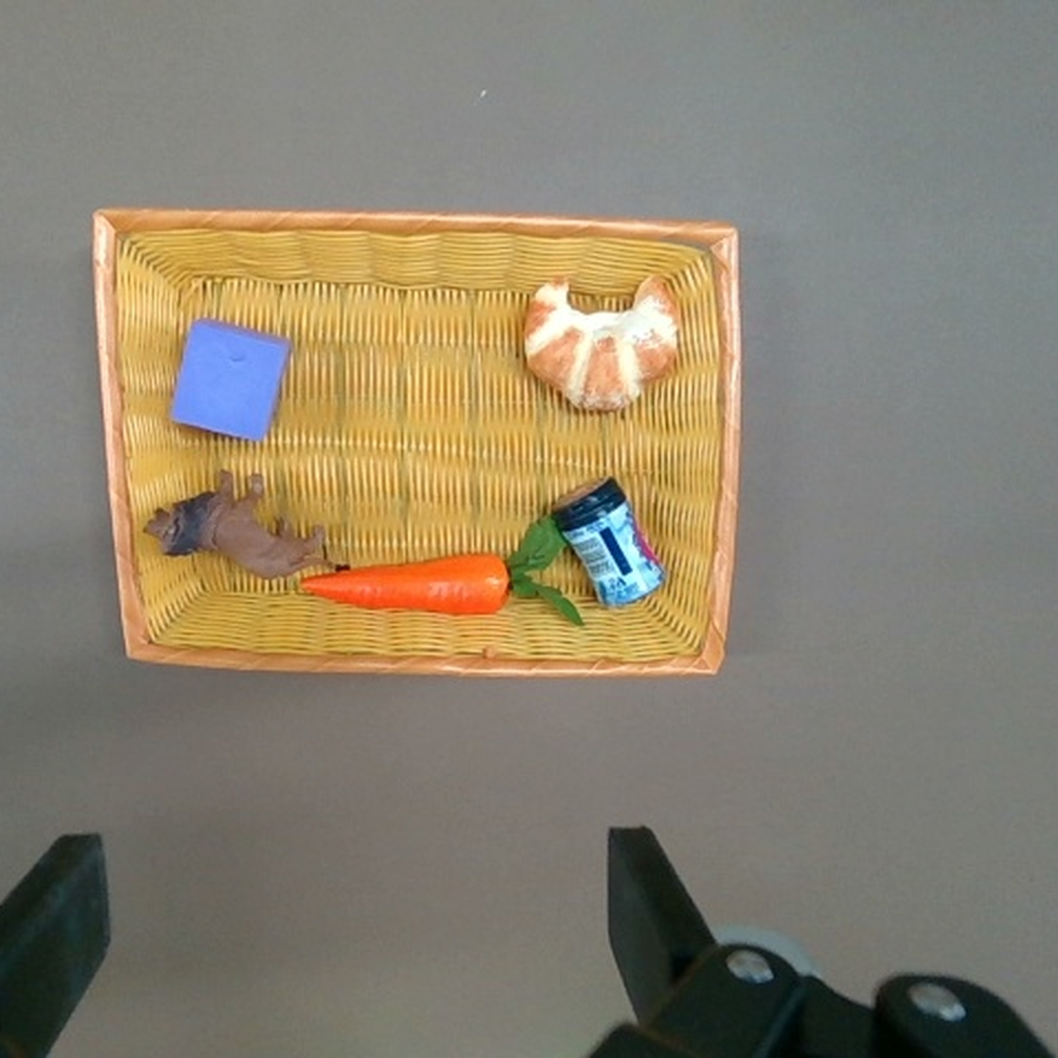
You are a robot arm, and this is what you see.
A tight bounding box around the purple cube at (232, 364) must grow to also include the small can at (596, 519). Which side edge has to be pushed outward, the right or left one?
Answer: right
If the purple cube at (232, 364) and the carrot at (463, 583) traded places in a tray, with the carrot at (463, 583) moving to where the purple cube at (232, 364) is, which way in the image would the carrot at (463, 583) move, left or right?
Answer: left
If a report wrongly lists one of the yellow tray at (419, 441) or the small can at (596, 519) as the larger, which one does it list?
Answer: the small can
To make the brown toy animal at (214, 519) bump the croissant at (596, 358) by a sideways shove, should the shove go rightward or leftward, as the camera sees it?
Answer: rightward
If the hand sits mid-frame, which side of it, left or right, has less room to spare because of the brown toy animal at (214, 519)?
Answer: left
